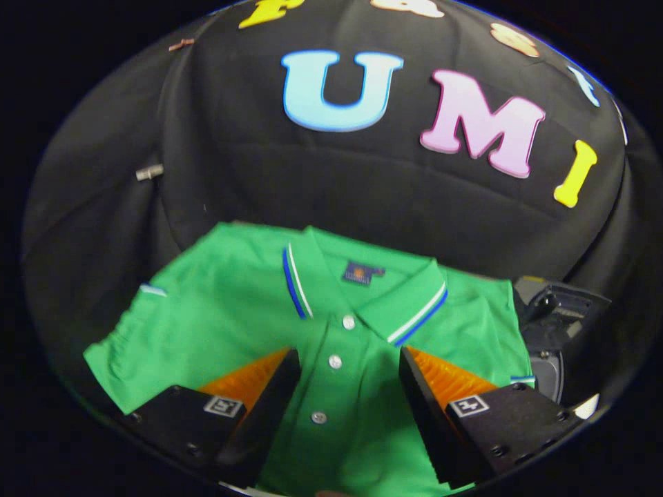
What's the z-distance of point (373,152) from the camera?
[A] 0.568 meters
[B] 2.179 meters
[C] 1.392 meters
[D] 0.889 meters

A

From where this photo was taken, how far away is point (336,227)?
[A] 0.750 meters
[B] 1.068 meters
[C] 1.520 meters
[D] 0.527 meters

A

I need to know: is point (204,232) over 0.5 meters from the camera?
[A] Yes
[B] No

A

